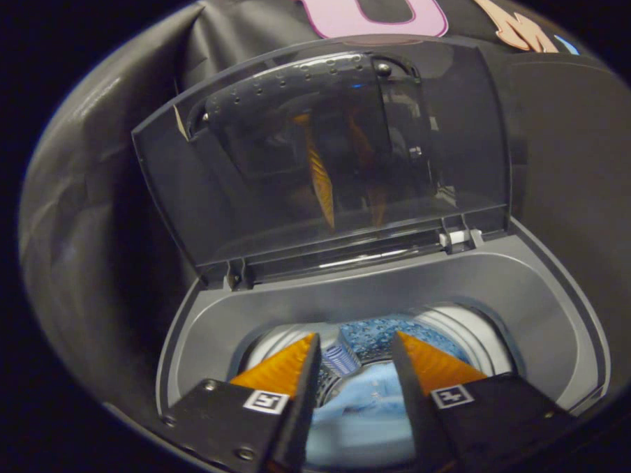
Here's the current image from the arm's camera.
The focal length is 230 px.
the point at 191,208 depth ... 218 millimeters
the point at 316,111 distance from viewpoint ... 153 millimeters
camera-nearest of the point at 181,202 and the point at 377,162 ... the point at 377,162
the point at 318,228 compared to the point at 347,118, nearer ... the point at 347,118
the point at 292,243 camera range ... 233 millimeters
